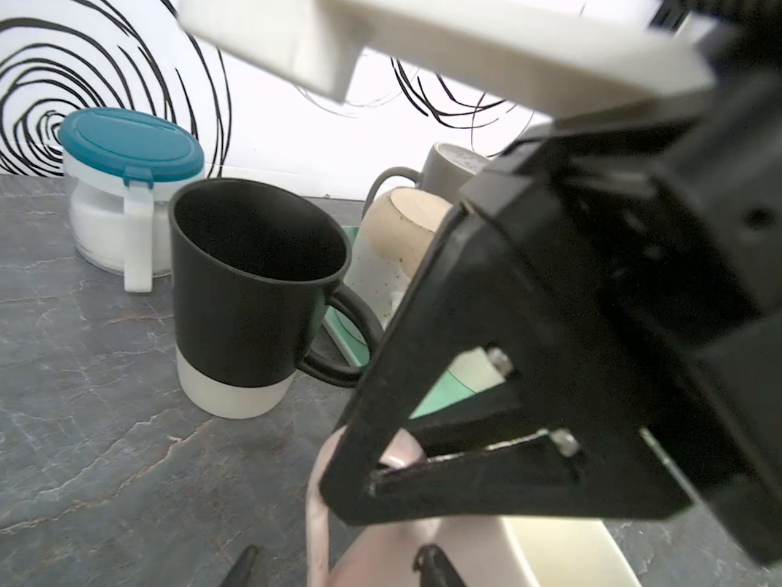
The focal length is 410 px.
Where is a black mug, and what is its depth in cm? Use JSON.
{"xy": [259, 250], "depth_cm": 25.2}
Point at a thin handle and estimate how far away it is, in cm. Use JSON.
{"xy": [361, 314], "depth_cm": 20.3}
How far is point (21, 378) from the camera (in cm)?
21.7
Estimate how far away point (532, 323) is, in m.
0.072
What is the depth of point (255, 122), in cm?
45.2
